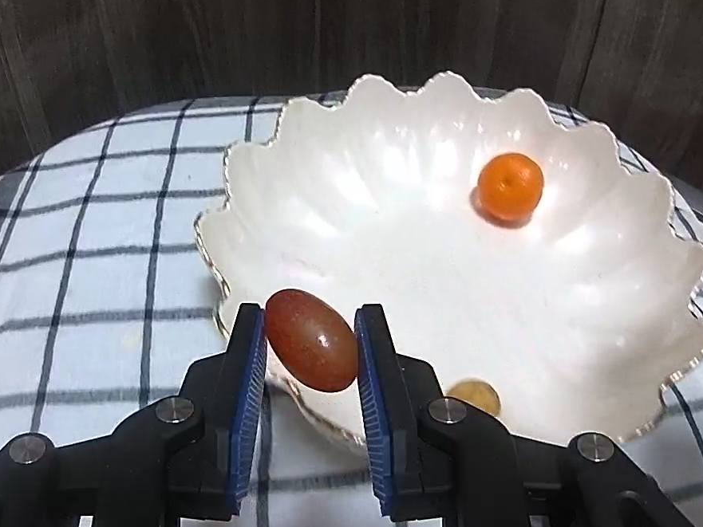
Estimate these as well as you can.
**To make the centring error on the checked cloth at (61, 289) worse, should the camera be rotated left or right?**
Right.

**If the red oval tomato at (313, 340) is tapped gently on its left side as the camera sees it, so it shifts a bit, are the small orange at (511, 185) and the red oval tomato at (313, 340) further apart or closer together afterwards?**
Closer together.

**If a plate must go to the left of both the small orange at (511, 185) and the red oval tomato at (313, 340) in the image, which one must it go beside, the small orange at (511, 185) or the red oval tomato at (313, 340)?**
The red oval tomato.

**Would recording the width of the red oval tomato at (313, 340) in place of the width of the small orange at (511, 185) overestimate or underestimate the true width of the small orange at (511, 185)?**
Underestimate.

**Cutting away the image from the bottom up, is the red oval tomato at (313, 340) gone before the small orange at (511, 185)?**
Yes.

